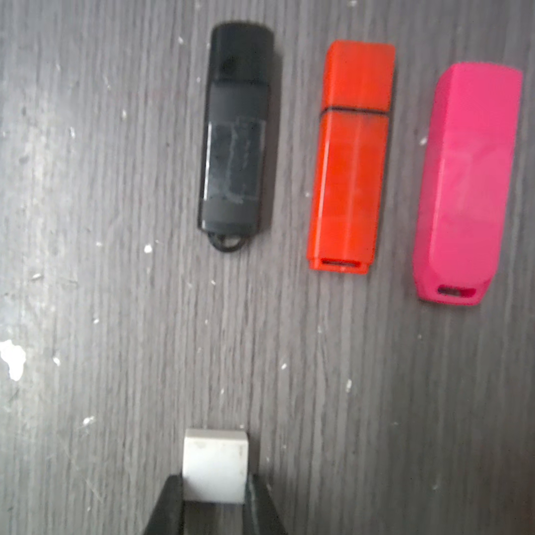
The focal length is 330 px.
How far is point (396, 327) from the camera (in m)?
0.095
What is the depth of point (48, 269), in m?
0.095
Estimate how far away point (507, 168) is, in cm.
8.5
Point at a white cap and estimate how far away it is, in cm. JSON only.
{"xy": [214, 466], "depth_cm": 9.0}
